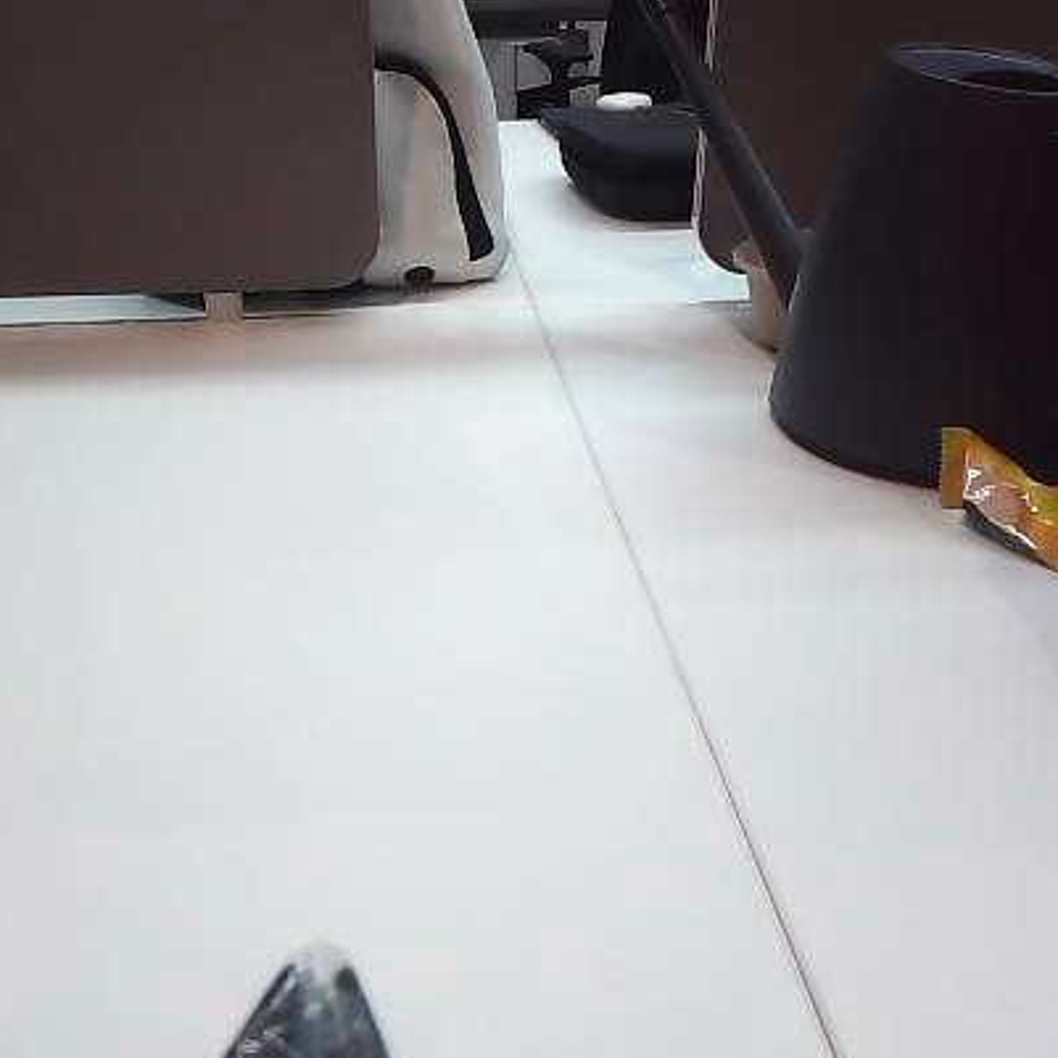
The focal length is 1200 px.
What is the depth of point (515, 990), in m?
0.291
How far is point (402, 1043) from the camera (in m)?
0.278
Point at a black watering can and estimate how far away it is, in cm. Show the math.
Pixel: (945, 294)
Edge pixels: (776, 420), (940, 46)
Size in pixels = √((940 - 776)² + (420 - 46)²) = 408 px
True size ≈ 17.8 cm
Distance from the camera = focal length · true size / size in pixels = 1200 · 17.8 / 408 = 52.4 cm
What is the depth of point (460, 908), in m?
0.315
